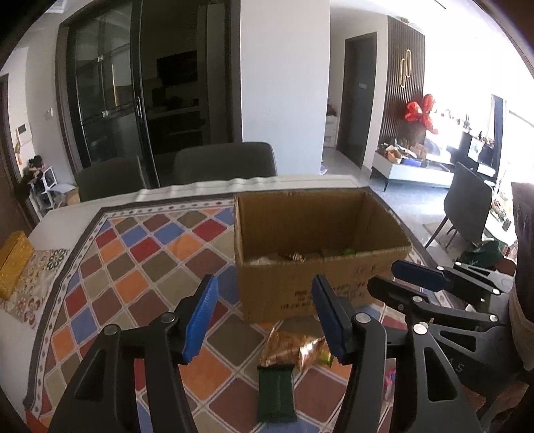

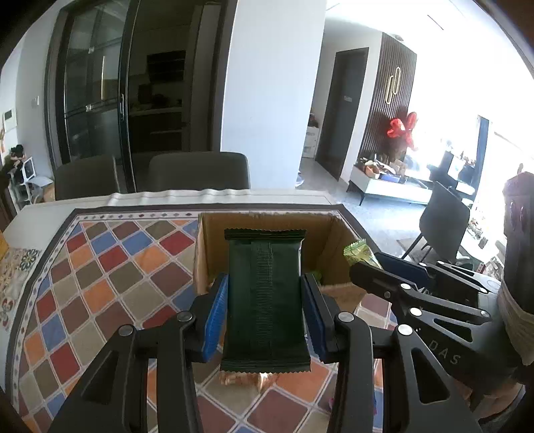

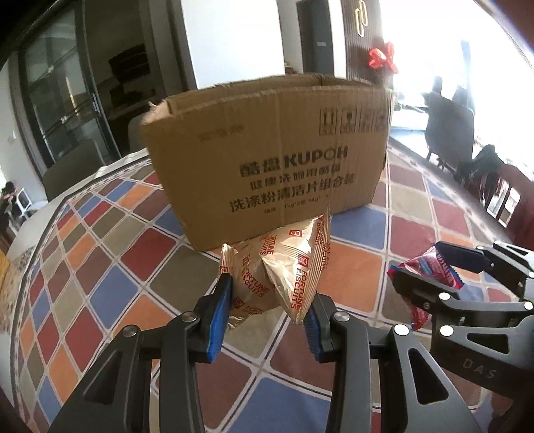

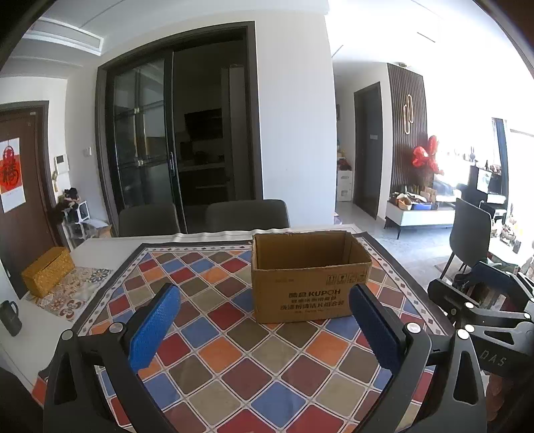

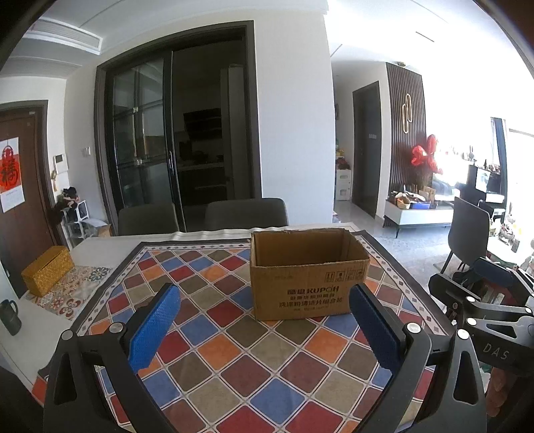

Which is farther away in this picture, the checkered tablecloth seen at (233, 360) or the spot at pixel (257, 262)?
The spot at pixel (257, 262).

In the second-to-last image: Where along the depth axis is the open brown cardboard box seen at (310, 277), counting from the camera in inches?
Roughly 13.9 in.

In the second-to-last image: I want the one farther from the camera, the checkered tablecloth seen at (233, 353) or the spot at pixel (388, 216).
The spot at pixel (388, 216).

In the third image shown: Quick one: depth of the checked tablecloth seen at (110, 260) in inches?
Roughly 9.1 in.

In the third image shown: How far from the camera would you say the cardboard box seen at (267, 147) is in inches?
Roughly 6.1 in.

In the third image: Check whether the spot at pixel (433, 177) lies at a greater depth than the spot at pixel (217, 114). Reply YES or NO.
YES.

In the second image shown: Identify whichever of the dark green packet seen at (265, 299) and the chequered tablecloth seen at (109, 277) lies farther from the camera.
The chequered tablecloth.

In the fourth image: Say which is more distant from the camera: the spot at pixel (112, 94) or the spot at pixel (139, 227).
The spot at pixel (112, 94).

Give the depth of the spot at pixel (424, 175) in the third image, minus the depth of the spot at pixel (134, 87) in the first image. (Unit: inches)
-28.0 in.

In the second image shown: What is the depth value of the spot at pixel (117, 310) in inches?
Roughly 11.2 in.

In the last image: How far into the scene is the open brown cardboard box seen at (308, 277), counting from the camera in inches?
Roughly 14.2 in.

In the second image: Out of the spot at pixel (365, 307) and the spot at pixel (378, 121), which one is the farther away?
The spot at pixel (378, 121).

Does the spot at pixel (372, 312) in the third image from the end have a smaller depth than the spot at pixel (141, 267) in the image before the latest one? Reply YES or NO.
YES.

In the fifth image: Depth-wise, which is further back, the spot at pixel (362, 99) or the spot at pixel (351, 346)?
The spot at pixel (362, 99).

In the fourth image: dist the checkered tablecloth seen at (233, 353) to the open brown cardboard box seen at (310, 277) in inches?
Roughly 8.4 in.

